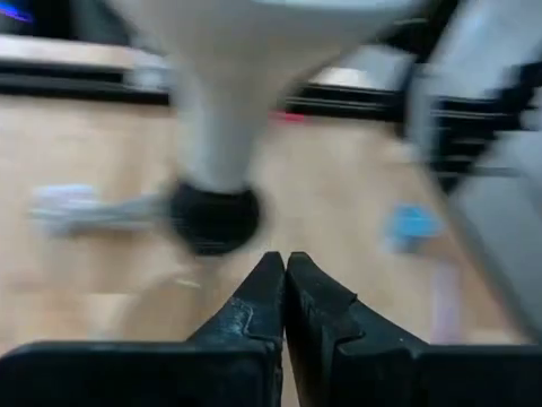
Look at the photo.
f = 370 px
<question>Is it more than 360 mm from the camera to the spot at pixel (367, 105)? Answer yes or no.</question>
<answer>Yes.</answer>
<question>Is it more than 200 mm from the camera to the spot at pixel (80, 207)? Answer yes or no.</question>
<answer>Yes.</answer>
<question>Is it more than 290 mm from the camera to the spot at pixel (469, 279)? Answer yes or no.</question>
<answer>Yes.</answer>
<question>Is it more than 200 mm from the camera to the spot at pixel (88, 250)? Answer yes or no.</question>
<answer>Yes.</answer>
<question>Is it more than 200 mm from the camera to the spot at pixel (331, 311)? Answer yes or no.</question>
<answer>No.</answer>
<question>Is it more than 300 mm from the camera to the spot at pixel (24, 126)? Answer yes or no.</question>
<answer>Yes.</answer>
